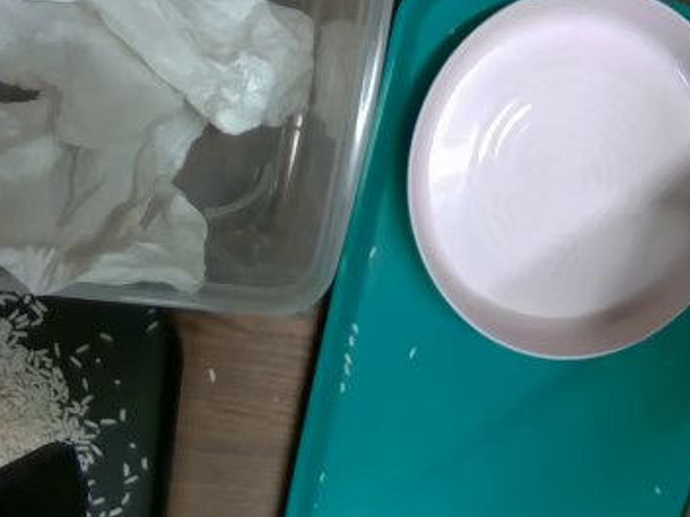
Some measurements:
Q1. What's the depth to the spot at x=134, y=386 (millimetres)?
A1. It's 315 mm away.

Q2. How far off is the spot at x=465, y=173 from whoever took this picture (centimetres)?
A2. It's roughly 31.5 cm from the lens.

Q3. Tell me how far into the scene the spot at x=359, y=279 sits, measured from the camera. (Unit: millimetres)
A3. It's about 321 mm away.

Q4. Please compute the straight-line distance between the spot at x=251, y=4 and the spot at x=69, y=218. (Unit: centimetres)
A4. My estimate is 11.5 cm.

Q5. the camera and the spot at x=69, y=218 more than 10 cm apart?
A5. yes

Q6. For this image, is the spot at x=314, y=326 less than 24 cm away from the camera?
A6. no

